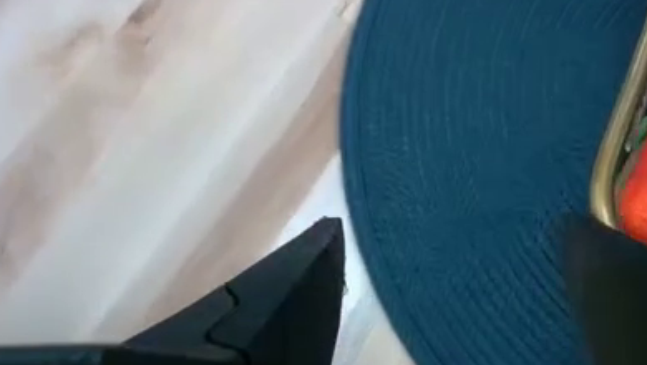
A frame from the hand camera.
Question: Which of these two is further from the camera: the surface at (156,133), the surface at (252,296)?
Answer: the surface at (156,133)

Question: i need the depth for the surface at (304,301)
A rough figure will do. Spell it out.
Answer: eight centimetres

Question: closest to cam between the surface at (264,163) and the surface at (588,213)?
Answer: the surface at (588,213)

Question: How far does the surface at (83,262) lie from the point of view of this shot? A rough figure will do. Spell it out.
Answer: twenty-six centimetres

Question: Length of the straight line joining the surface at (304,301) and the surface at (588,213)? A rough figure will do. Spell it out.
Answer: eighteen centimetres

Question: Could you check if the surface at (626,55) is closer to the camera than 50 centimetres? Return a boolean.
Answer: true

